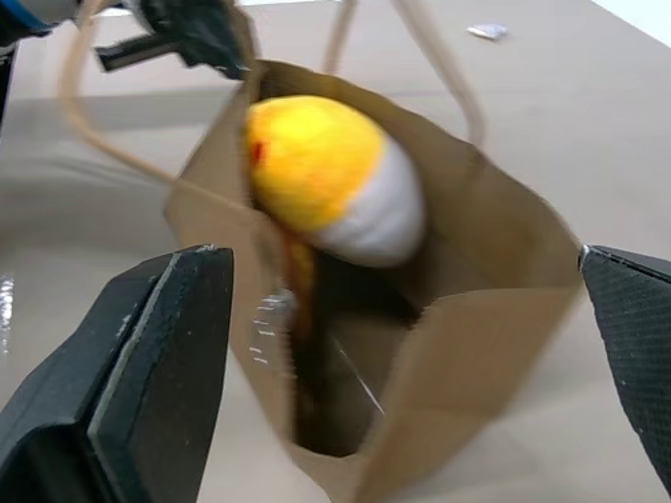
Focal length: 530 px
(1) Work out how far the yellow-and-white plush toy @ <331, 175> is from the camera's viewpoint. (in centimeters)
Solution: 23.6 cm
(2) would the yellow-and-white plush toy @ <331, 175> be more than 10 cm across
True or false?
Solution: false
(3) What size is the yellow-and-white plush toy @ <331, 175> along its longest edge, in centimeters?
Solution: 9.7 cm
